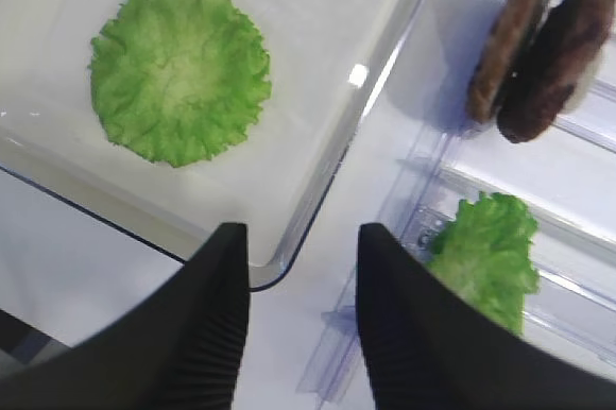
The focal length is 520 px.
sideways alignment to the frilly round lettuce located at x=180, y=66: left: 7.8 centimeters
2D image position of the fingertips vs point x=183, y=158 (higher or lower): lower
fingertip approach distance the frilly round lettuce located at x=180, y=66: 21.7 centimeters
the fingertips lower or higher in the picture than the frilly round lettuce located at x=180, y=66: lower
